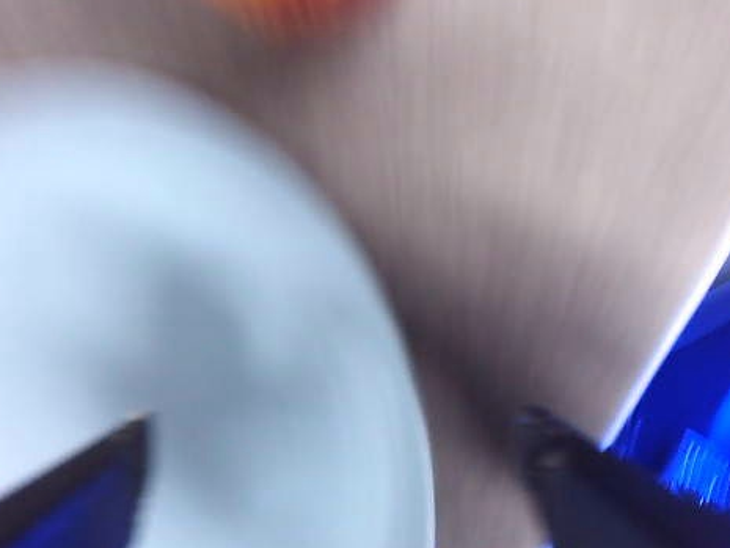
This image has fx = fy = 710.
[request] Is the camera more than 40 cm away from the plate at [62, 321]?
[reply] No.
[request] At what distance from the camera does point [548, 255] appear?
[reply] Around 17.7 cm.
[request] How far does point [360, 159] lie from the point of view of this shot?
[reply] Around 19.2 cm.
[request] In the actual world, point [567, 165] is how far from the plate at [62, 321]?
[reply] Around 14.7 cm.
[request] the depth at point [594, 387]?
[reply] Around 17.1 cm.
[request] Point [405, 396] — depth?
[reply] Around 17.5 cm.
